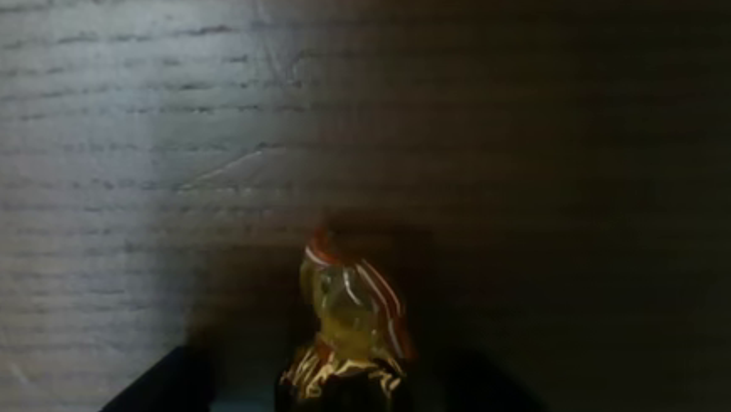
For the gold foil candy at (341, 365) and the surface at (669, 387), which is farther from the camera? the surface at (669, 387)
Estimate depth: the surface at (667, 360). around 0.104m
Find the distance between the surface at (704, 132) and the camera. around 0.089m
